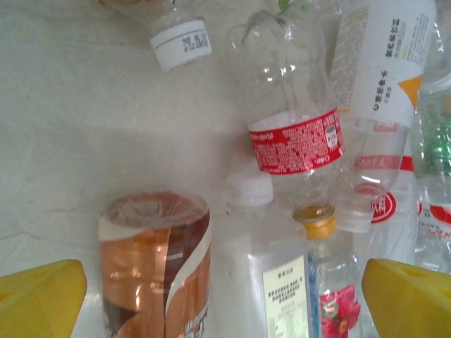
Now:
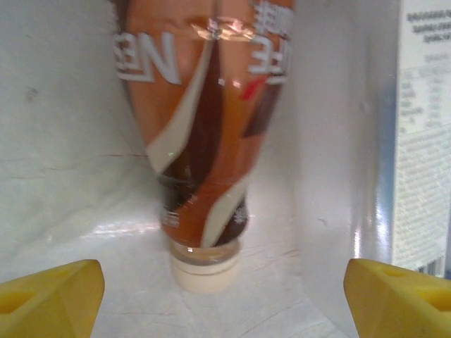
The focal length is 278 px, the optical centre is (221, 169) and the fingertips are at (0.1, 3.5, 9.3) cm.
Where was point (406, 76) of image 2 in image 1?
[271, 321]
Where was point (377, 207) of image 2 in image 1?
out of view
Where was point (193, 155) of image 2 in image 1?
out of view
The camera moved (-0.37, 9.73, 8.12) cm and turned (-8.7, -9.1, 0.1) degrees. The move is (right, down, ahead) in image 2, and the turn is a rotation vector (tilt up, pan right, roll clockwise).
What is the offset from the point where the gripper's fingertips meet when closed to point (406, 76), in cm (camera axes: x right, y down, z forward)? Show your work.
In image 1: (271, 321)
Lens distortion: small
Without the rotation = (271, 321) rotated by (8.7, 9.1, -0.1) degrees = (313, 275)
Shift in y = 275 − 76 = 199 px
Pixels from centre = 275 − 169 = 106 px
Depth = (focal length × move down − pixels from centre × move ahead) / shift = (278 × 9.73 − 106 × 8.12) / 199 = (2704.94 − 860.72) / 199 = 1844.22 / 199 = 9.3 cm
Right of the camera = (x − centre x) × depth / focal length = (406 − 221) × 9.3 / 278 = 6.2 cm
Down from the camera = (y − centre y) × depth / focal length = (76 − 169) × 9.3 / 278 = -3.1 cm
Offset = (right, down, depth) − fingertips = (6.2, -3.1, 9.3) − (0.1, 3.5, 9.3) = (6.1, -6.6, 0.0) cm
Between the fingers? no
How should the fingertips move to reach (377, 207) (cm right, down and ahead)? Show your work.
In image 1: out of view, so can't triangulate
Estimated depth ≈ 10.8 cm
Right of the camera = (x − centre x) × depth / focal length = (377 − 221) × 10.8 / 278 = 6.1 cm
Down from the camera = (y − centre y) × depth / focal length = (207 − 169) × 10.8 / 278 = 1.5 cm
Offset = (right, down, depth) − fingertips = (6.1, 1.5, 10.8) − (0.1, 3.5, 9.3) = (6.0, -2.0, 1.5) cm
Between the fingers? no
